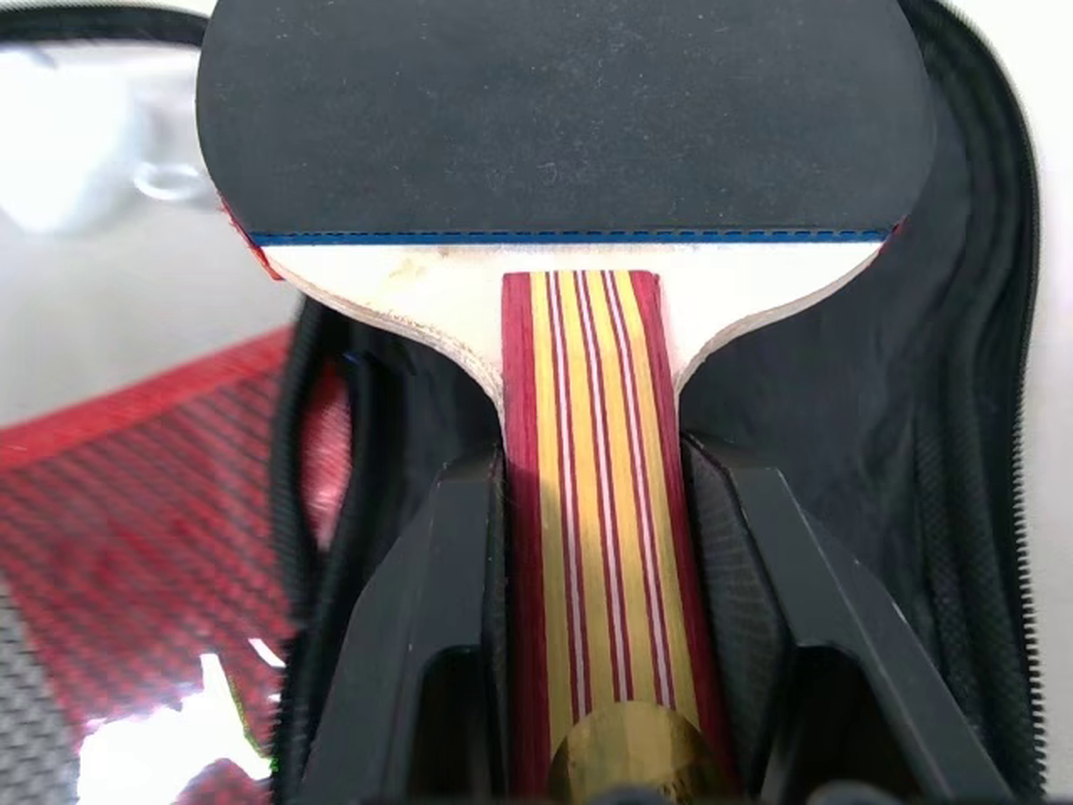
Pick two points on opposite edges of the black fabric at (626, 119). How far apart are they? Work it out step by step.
Physical size ≈ 13.3 cm
Edge pixels: (198, 119), (929, 119)
Size in pixels = 929 − 198 = 731 px
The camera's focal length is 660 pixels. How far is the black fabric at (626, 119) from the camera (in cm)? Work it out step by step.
Distance = focal length × physical size ÷ size in pixels = 660 × 13.3 ÷ 731 = 12.0 cm
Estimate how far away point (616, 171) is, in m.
0.11
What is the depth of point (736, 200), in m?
0.11
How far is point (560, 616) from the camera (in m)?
0.08
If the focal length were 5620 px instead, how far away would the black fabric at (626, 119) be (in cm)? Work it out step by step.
Distance = focal length × physical size ÷ size in pixels = 5620 × 13.3 ÷ 731 = 102.3 cm
